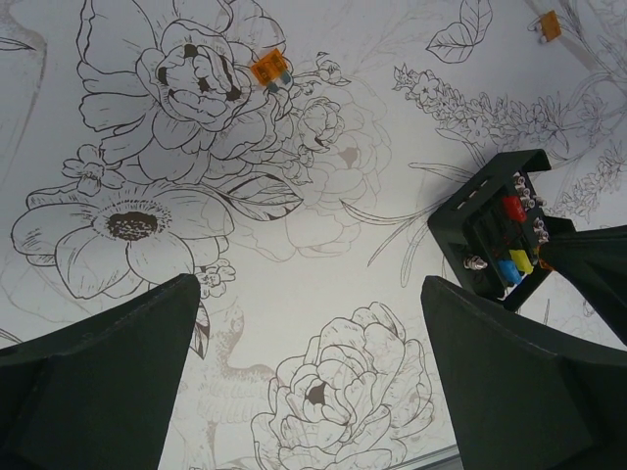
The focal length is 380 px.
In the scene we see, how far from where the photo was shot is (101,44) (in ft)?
0.58

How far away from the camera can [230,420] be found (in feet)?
0.75

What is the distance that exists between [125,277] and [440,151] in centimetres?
21.2

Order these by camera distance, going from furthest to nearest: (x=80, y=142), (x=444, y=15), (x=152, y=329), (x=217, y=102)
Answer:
(x=444, y=15) → (x=217, y=102) → (x=80, y=142) → (x=152, y=329)

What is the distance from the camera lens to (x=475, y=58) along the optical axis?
26.7 cm

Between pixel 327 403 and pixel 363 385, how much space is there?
0.03 m

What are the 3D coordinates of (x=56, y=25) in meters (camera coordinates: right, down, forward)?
(-0.116, -0.095, 0.170)

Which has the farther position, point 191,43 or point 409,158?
point 409,158

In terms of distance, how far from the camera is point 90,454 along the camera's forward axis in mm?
80

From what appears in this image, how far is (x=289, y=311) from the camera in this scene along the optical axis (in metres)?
0.23

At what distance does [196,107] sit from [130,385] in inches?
5.81

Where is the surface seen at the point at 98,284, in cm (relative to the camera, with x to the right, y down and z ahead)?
(-10.8, 2.4, 19.1)

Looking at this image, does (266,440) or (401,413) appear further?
(401,413)

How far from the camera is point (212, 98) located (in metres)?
0.20

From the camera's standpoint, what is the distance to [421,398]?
11.32 inches

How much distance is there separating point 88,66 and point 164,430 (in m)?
0.16

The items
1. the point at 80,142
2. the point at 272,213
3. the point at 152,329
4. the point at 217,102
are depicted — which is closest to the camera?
the point at 152,329

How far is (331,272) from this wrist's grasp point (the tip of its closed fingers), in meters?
0.10

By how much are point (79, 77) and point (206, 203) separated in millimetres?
81

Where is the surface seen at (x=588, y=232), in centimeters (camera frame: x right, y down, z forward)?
(16.8, -0.2, 23.3)

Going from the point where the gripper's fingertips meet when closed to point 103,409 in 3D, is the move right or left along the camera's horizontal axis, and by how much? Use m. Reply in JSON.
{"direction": "left", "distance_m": 0.040}

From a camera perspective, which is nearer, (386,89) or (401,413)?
(386,89)

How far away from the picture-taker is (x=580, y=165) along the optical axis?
0.33m

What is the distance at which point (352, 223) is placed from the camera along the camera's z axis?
24.4 cm

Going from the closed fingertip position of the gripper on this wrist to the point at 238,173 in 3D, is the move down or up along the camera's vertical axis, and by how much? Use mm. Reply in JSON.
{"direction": "up", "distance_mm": 52}

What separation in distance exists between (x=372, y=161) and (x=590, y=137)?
221 mm

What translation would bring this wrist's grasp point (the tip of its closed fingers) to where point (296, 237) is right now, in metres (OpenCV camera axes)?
(-0.004, -0.017, 0.081)
